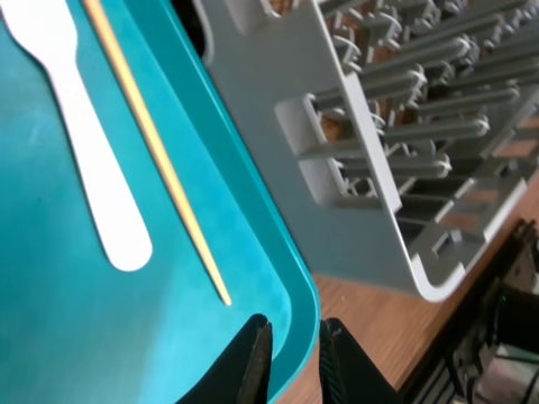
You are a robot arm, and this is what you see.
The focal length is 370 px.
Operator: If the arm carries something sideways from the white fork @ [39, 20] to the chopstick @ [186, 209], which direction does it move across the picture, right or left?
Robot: right
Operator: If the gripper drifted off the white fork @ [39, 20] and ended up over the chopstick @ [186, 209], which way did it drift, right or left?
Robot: right
